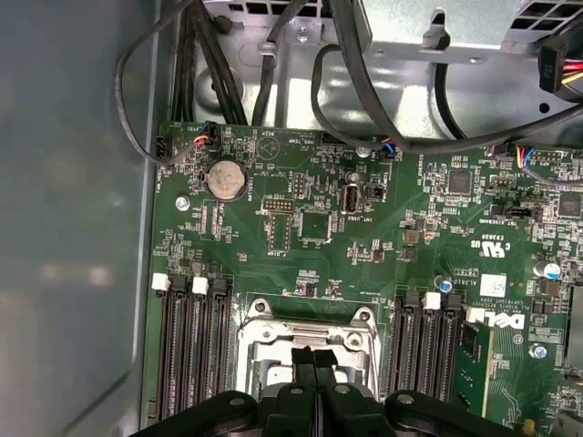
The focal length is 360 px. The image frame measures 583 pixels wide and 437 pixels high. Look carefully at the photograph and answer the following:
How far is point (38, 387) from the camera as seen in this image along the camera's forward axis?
0.122 metres

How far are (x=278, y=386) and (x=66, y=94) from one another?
0.123 m

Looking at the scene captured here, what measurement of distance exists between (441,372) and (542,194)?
108 millimetres

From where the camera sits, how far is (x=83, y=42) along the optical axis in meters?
0.131

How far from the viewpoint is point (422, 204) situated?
19.0cm

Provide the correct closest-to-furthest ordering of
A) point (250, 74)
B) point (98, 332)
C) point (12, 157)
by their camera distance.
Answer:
point (12, 157)
point (98, 332)
point (250, 74)

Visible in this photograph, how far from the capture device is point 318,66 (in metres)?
0.199

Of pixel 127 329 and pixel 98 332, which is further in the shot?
pixel 127 329

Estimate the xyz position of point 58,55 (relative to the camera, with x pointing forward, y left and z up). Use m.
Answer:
(0.119, 0.078, 0.056)

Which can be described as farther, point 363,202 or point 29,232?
point 363,202

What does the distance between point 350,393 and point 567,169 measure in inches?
6.65

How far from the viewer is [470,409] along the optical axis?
168 millimetres

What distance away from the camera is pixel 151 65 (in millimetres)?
184

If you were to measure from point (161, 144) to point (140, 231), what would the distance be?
47mm

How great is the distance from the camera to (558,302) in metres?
0.187

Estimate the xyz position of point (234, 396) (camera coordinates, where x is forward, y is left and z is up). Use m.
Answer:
(0.106, 0.017, -0.051)

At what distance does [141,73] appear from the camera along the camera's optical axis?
17.5cm

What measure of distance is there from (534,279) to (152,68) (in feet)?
0.748

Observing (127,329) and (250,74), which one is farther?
(250,74)

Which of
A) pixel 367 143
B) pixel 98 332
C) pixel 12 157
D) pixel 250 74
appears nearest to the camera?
pixel 12 157

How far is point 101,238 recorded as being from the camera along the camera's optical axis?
0.506ft

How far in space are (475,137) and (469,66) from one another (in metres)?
0.050

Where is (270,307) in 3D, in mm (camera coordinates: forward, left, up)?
(194, 12, -45)
